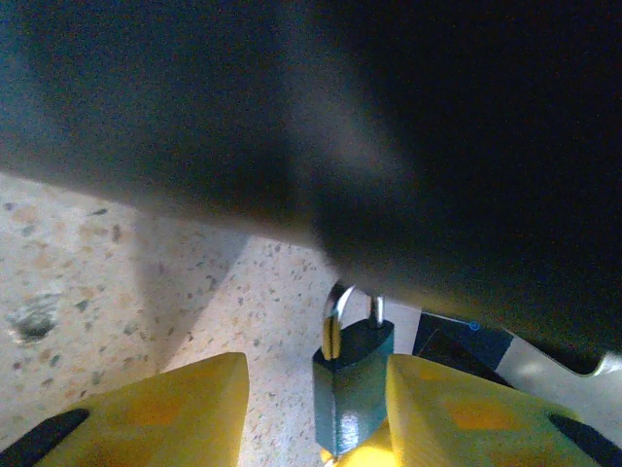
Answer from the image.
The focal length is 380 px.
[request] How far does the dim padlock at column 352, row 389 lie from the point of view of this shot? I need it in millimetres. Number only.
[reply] 89
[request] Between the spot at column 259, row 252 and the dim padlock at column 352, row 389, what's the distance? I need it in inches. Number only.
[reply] 2.2
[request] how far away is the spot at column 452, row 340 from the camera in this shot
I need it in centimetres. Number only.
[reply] 17.2
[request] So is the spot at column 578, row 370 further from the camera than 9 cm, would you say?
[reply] yes
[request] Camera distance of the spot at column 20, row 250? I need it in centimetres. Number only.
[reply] 6.0
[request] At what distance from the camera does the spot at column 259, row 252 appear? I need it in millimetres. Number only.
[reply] 128
